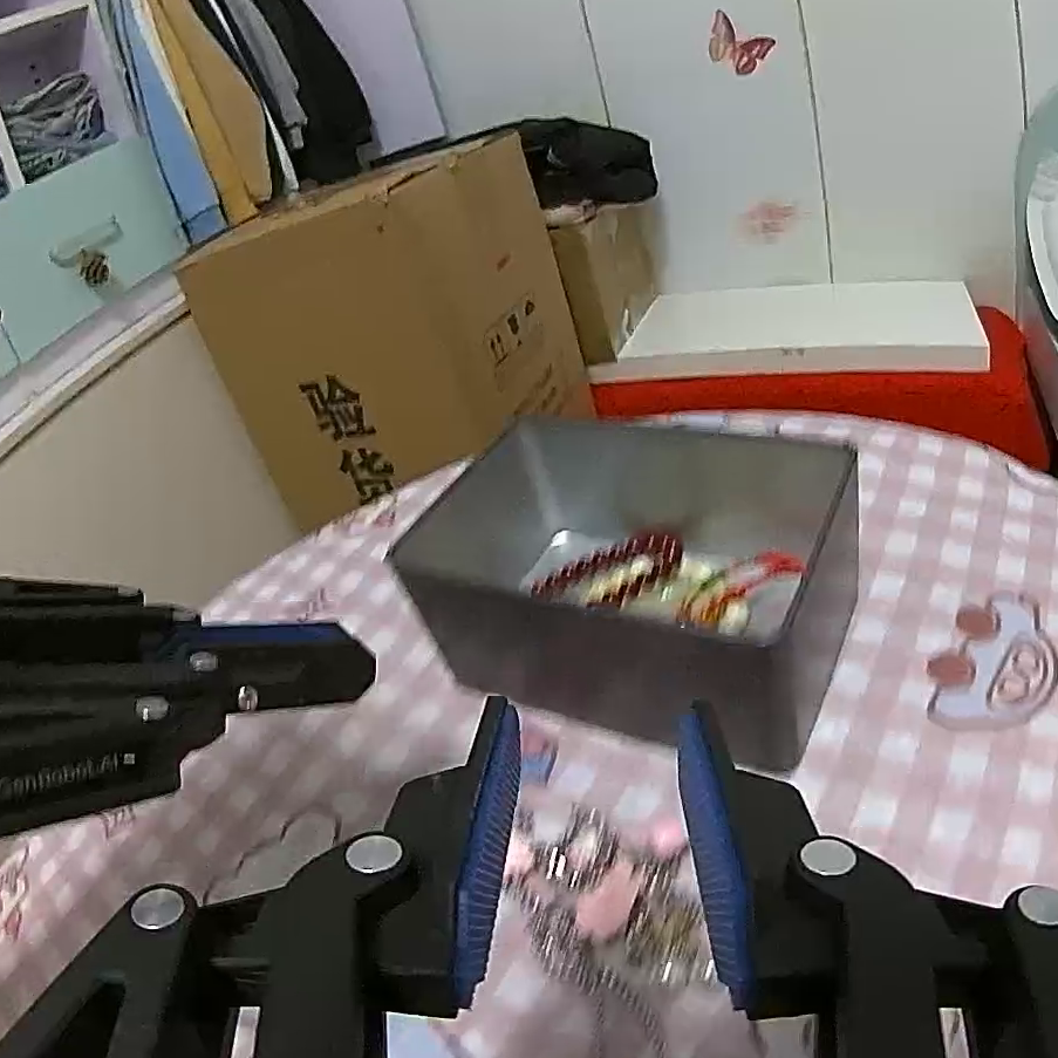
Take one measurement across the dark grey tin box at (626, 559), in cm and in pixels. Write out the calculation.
Real size ≈ 11.2 cm
Edges: (586, 722), (660, 426)
Size in the image = sqrt((660 - 586)^2 + (722 - 426)^2) = 305 px
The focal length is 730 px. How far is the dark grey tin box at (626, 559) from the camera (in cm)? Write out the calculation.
Depth = focal length * real size / size in the image = 730 * 11.2 / 305 = 26.8 cm
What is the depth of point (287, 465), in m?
1.06
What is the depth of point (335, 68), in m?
1.11
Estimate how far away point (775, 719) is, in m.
0.20
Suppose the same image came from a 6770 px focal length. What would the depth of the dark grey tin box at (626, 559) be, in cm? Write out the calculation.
Depth = focal length * real size / size in the image = 6770 * 11.2 / 305 = 248.6 cm
